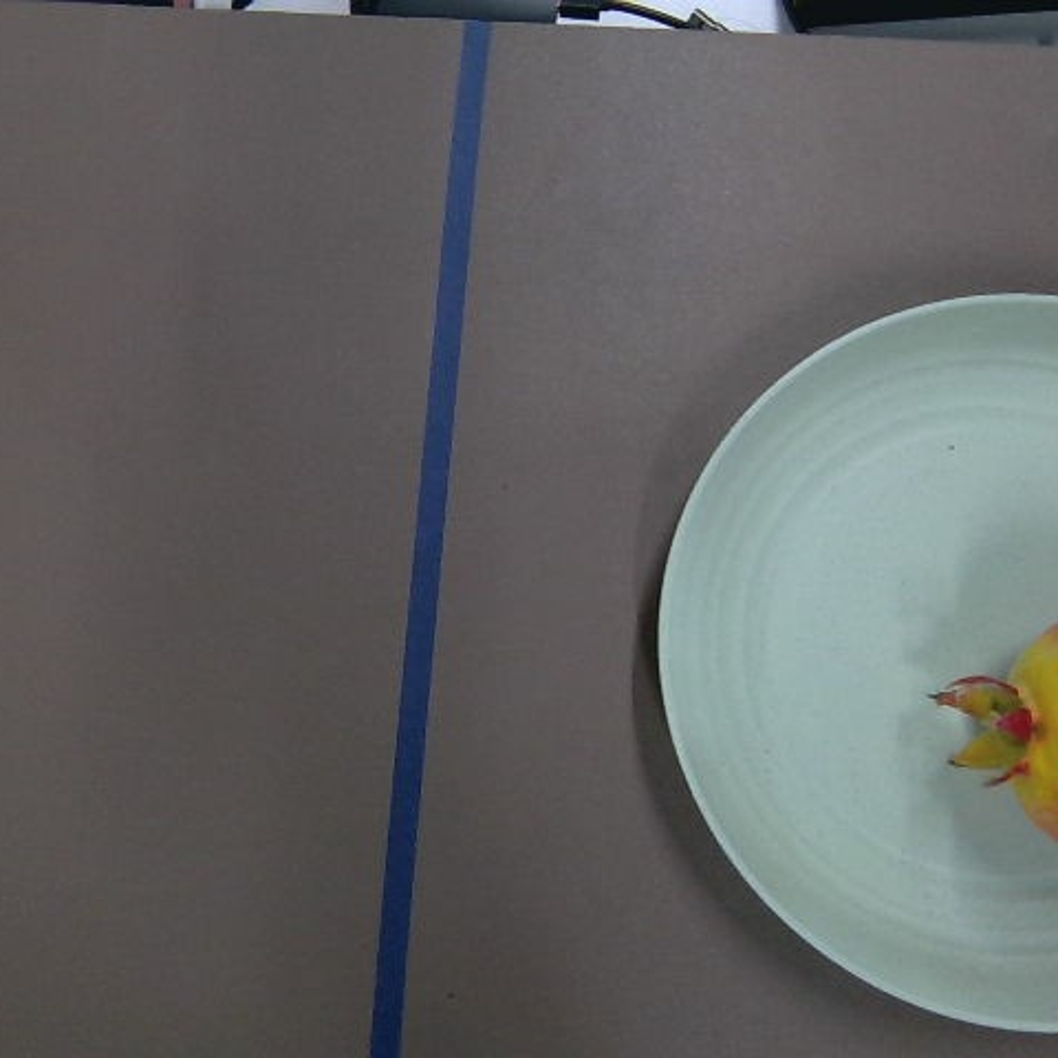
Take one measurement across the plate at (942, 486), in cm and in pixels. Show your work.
True span ≈ 21.7 cm
Opposite edges: (912, 311), (912, 1001)
Apparent span = 1001 − 311 = 690 px
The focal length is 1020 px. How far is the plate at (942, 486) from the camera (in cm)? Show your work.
Depth = focal length × true span / apparent span = 1020 × 21.7 / 690 = 32.1 cm
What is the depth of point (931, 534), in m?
0.347
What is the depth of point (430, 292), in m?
0.367
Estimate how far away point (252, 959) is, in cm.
35.0
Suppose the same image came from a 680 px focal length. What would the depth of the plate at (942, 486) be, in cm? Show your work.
Depth = focal length × true span / apparent span = 680 × 21.7 / 690 = 21.4 cm
